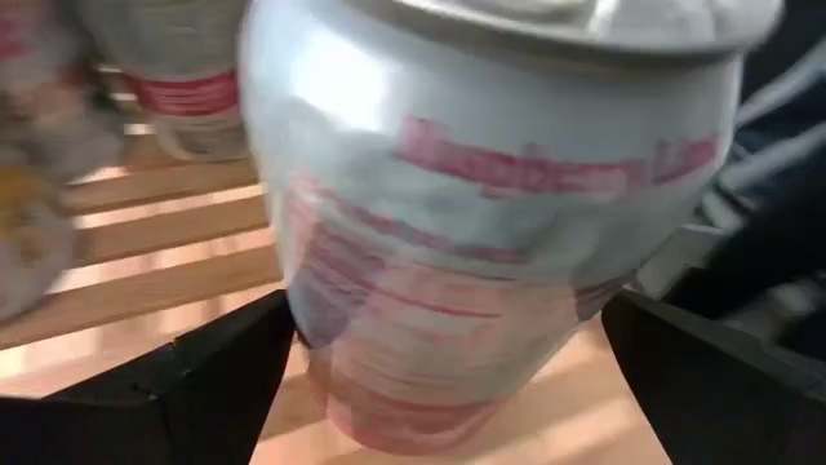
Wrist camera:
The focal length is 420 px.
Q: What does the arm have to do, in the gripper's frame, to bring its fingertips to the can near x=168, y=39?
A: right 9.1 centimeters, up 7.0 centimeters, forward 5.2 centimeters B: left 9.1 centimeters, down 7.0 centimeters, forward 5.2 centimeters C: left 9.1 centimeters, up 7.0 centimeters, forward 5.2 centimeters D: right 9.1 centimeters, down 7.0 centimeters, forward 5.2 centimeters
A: C: left 9.1 centimeters, up 7.0 centimeters, forward 5.2 centimeters
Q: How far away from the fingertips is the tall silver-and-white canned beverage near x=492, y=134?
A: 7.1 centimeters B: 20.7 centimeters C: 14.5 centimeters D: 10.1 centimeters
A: A: 7.1 centimeters
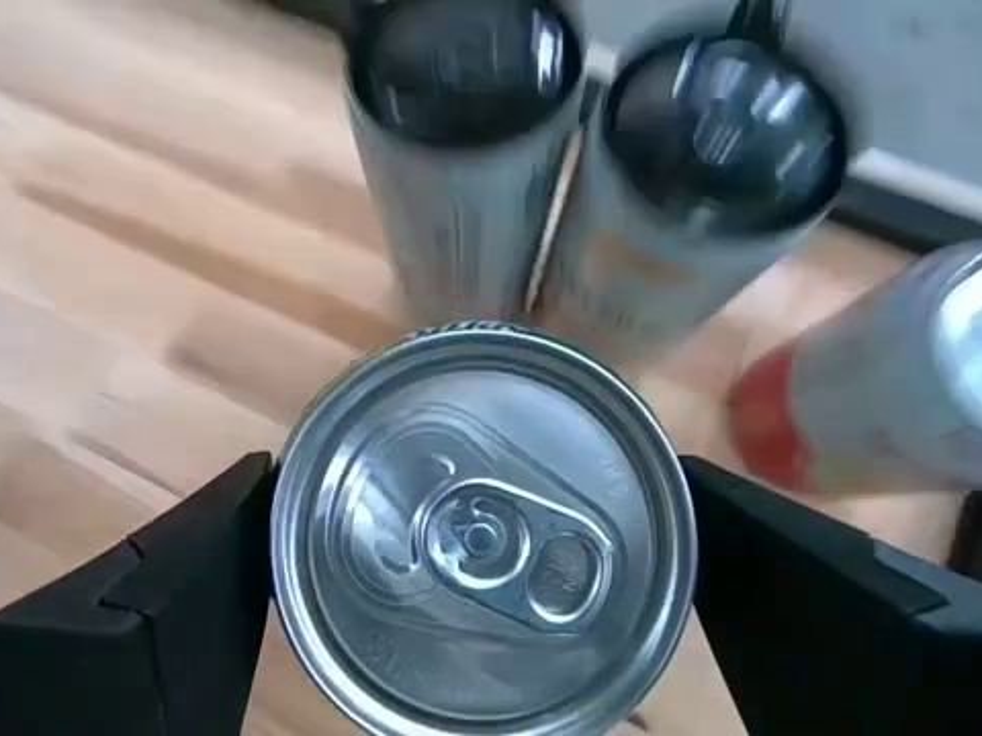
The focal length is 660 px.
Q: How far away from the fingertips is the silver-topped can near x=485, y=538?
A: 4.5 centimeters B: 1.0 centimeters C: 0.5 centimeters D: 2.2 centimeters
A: D: 2.2 centimeters
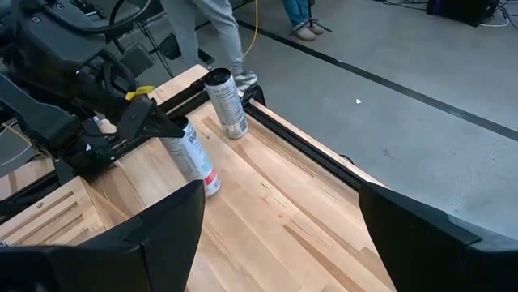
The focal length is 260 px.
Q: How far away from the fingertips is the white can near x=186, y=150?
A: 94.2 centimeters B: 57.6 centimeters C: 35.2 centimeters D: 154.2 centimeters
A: C: 35.2 centimeters
